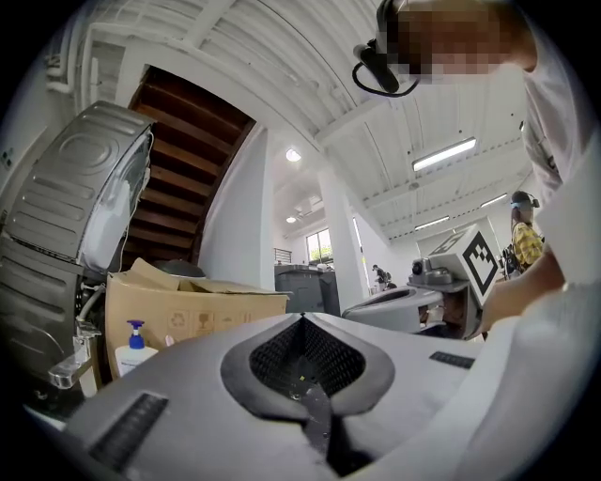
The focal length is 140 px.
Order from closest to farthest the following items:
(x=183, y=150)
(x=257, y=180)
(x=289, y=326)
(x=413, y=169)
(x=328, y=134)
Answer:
(x=289, y=326), (x=257, y=180), (x=183, y=150), (x=328, y=134), (x=413, y=169)

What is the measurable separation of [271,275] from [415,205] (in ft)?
14.274

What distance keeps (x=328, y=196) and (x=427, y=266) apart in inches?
65.51

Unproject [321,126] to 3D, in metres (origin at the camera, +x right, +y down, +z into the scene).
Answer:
(0.271, -1.495, 1.564)

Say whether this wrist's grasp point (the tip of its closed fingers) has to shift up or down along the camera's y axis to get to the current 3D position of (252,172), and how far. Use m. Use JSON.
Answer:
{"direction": "up", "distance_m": 0.689}

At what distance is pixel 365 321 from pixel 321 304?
122.2cm

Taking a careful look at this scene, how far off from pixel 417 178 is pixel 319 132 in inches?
93.92

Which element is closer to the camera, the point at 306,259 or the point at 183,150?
the point at 183,150

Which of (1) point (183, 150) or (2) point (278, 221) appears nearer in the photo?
(1) point (183, 150)

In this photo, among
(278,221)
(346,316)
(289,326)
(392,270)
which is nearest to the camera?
(289,326)

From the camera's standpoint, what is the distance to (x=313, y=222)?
11.665 feet

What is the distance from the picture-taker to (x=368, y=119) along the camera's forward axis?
50.86 inches

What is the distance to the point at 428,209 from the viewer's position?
11.458 ft

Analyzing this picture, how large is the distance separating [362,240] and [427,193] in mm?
2717

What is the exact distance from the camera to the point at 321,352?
0.075 meters

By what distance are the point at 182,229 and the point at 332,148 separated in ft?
8.154

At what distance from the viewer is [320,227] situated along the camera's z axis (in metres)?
3.574

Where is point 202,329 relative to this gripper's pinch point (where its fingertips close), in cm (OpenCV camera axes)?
(-24.9, 16.6, 16.1)

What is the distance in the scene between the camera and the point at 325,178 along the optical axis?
1.795 metres

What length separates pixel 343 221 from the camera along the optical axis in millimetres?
1464

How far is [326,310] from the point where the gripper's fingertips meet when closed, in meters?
1.360

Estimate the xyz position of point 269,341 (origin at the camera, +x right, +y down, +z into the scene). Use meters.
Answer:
(-0.017, 0.055, 0.066)

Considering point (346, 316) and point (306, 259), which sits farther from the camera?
point (306, 259)

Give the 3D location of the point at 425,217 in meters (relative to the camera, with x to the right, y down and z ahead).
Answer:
(3.909, -0.698, 3.570)

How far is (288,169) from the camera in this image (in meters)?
2.285

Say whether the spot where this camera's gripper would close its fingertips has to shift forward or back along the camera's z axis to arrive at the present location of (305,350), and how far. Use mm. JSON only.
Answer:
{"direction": "back", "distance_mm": 18}

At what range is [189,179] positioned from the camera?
1.393 meters
